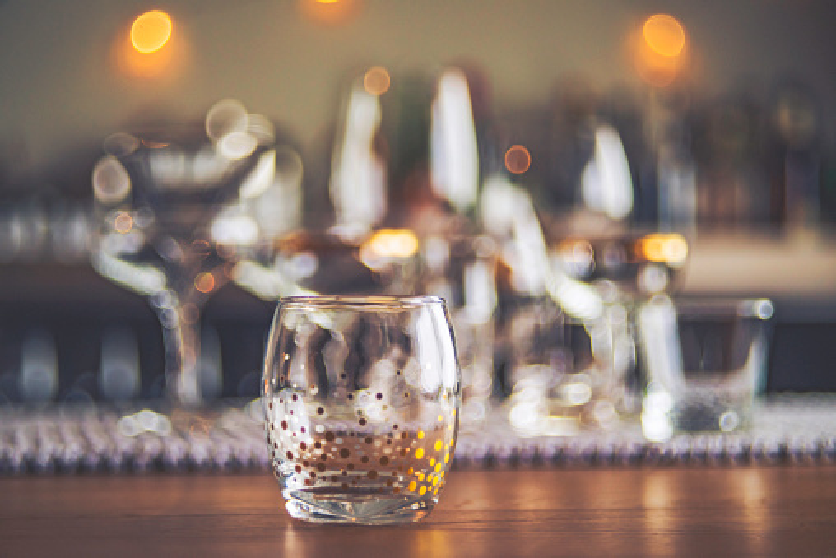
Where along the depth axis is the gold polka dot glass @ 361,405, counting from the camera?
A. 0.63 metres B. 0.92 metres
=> A.
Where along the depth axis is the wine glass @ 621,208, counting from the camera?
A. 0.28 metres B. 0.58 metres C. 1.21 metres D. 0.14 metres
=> C.
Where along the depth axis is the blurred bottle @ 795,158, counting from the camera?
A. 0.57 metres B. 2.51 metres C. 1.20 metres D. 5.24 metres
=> B.
